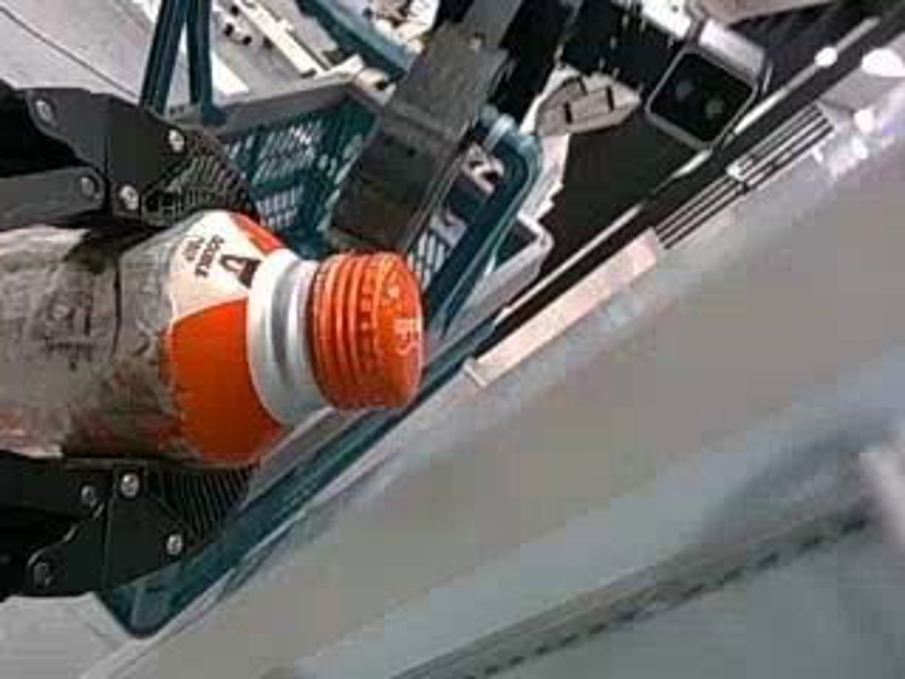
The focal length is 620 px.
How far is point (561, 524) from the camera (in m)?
0.22
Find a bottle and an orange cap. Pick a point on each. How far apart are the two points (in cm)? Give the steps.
Bottle: at (156, 343), depth ≈ 13.2 cm
Orange cap: at (369, 321), depth ≈ 13.1 cm
Gap across the image ≈ 4.6 cm
Depth gap = 13.2 - 13.1 = 0.1 cm
Total distance = sqrt(gap across the image^2 + depth gap^2) = sqrt(4.6^2 + 0.1^2) = 4.6 cm
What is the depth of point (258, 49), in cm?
237.9
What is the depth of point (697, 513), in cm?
19.9
